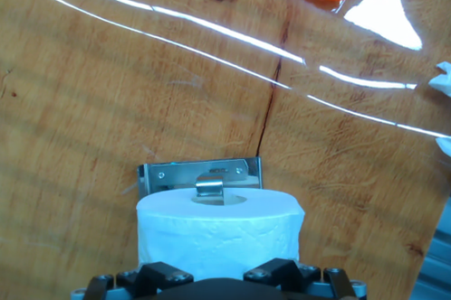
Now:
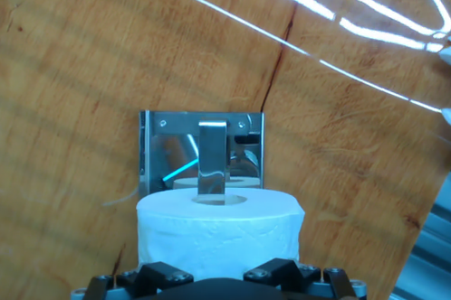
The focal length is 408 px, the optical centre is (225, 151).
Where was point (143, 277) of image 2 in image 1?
on the gripper
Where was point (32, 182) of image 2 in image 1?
[38, 243]
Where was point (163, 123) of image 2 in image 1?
[161, 175]
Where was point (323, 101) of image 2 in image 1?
[318, 139]
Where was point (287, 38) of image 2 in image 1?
[277, 79]
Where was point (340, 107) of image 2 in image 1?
[335, 142]
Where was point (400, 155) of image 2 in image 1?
[399, 185]
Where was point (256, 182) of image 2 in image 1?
hidden
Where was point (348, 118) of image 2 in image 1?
[343, 153]
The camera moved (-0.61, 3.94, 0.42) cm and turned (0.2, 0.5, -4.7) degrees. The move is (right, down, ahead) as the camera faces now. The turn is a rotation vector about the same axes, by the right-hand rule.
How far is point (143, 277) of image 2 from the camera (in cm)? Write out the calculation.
Same point in image 1: it moves with the camera, so can't triangulate
Estimated depth ≈ 15.8 cm
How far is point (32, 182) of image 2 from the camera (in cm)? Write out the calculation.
Same point in image 1: (38, 243)
Lens distortion: small
Corrected for the turn = (38, 243) rotated by (-0.2, -0.5, 4.7) degrees = (27, 229)
Shift in y = 229 - 182 = 47 px
Pixels from centre = 229 - 151 = 78 px
Depth = (focal length × move down - pixels from centre × move ahead) / shift = (408 × 3.94 - 78 × 0.42) / 47 = (1607.52 - 32.76) / 47 = 1574.76 / 47 = 33.5 cm
